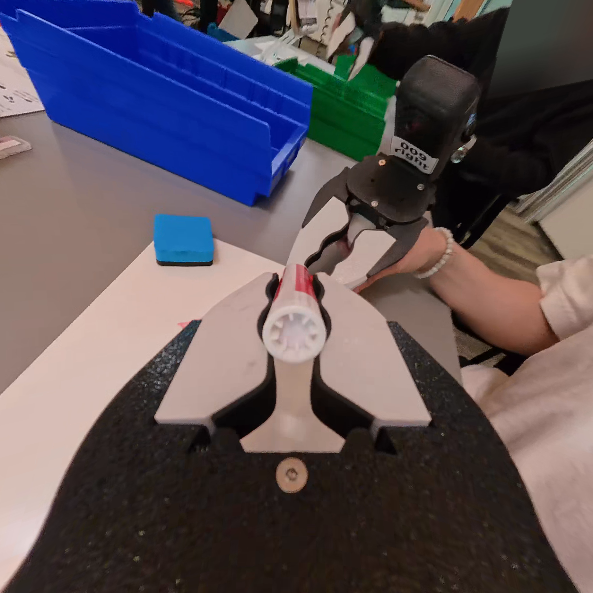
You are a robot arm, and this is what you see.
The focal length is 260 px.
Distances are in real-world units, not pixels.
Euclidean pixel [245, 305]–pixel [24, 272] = 21 cm
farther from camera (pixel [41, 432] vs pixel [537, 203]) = Pixel [537, 203]
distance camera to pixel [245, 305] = 10 cm
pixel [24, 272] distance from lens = 19 cm
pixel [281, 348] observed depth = 7 cm
